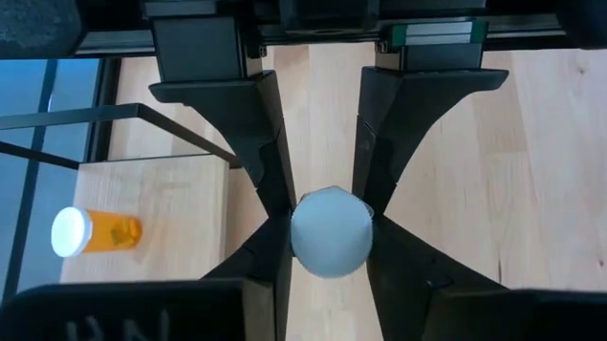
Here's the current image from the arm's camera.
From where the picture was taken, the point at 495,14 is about 0.09 m away.
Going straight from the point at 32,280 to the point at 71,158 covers 1.41 m.
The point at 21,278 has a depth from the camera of 1.40 m.
